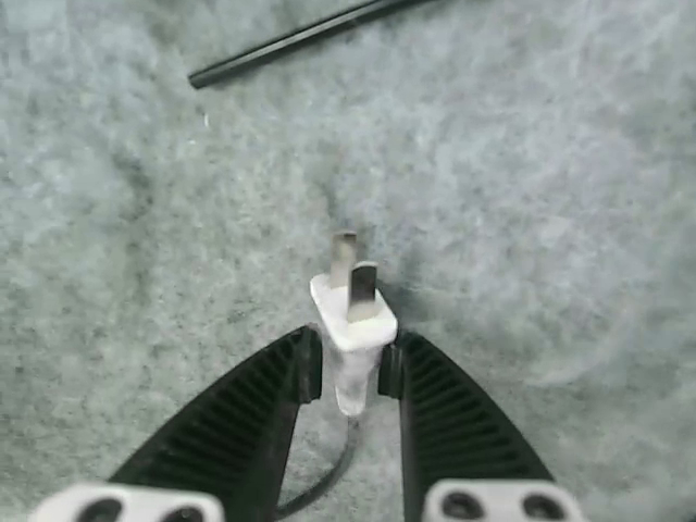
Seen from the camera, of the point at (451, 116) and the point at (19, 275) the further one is the point at (19, 275).
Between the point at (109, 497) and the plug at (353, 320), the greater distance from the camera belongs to the plug at (353, 320).
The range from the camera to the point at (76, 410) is 16.4 centimeters.
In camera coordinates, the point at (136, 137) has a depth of 11.5 centimeters.
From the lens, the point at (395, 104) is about 10.4 centimeters away.
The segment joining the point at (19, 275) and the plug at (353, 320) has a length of 9.9 centimeters.
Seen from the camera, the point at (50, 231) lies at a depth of 13.1 centimeters.
